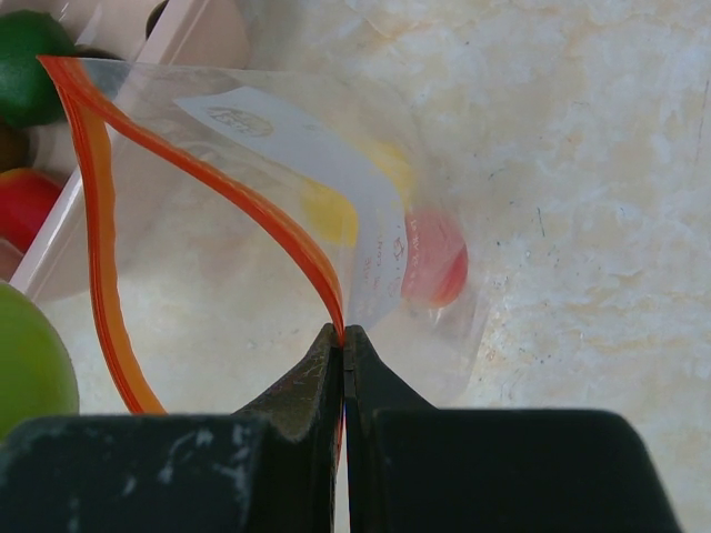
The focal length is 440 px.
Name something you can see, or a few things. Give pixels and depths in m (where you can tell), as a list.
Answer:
- zip-top bag (222,289): 0.389 m
- pink tub (189,33): 0.235 m
- orange-red zipper (222,189)

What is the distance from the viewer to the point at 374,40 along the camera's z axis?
357 mm

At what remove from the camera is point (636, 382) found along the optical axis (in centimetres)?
36.7

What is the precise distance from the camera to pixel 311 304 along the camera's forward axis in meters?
0.383

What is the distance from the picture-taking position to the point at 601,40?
343 mm

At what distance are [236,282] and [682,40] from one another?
0.414 metres

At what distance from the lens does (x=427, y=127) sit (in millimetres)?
361

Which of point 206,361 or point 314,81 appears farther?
point 206,361

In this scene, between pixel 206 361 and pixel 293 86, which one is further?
pixel 206 361

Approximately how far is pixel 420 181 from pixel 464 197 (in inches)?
1.55

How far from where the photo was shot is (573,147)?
1.158ft

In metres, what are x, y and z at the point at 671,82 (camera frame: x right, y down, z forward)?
(0.252, -0.149, 0.342)

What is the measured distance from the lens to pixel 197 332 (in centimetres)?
39.5

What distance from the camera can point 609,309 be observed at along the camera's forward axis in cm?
36.3

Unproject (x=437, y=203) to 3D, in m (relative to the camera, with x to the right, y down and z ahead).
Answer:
(0.069, -0.056, 0.366)

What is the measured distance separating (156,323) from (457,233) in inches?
11.10

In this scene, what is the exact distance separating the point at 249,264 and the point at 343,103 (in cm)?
16.0

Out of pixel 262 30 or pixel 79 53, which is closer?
pixel 79 53
